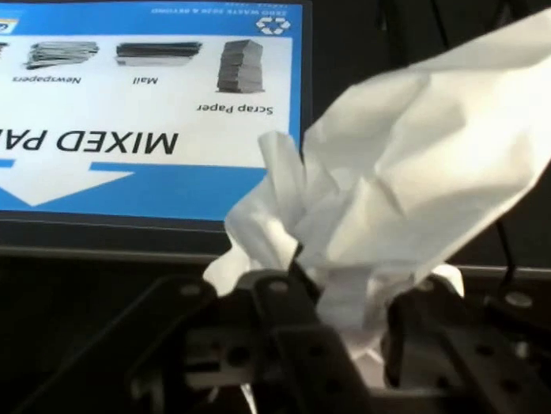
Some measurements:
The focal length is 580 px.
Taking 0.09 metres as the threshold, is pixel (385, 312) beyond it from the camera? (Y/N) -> Y
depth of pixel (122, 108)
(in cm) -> 35.0 centimetres
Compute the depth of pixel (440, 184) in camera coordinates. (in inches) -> 5.2 inches
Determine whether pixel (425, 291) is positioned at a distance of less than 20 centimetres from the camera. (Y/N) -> Y
